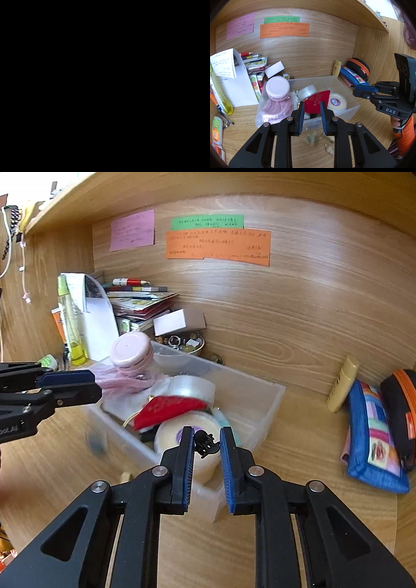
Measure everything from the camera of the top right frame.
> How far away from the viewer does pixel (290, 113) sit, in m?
The camera is 0.150 meters from pixel (290, 113).
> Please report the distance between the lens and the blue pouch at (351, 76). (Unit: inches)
14.4 inches from the camera.
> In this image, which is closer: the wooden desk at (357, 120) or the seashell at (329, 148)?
Should be the seashell.
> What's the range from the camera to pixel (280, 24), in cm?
22.7 centimeters or so.
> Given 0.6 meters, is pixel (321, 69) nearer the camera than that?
yep
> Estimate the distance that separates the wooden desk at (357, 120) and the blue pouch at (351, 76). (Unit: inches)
Close to 8.6 inches.
